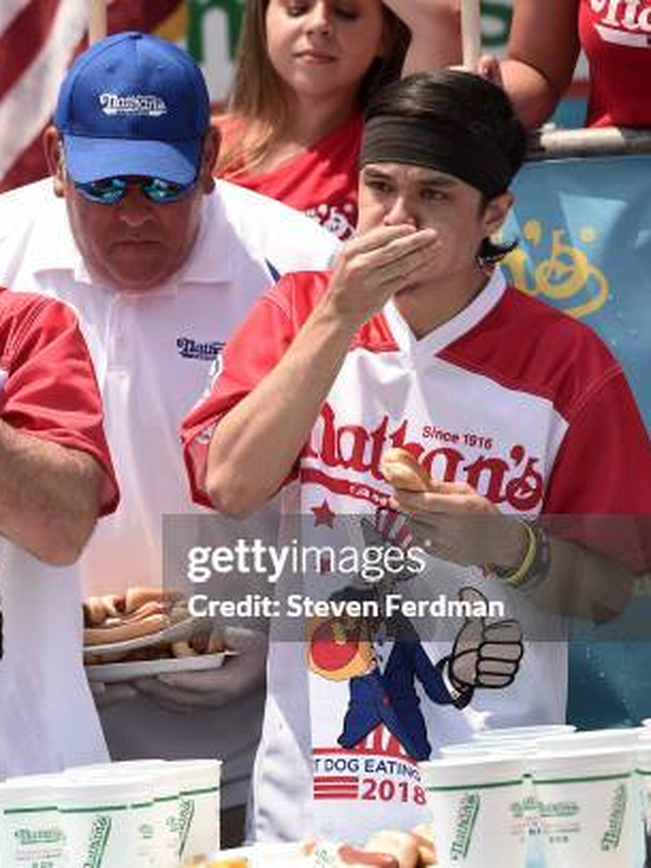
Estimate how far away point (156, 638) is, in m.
8.39
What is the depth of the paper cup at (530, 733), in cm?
661.9
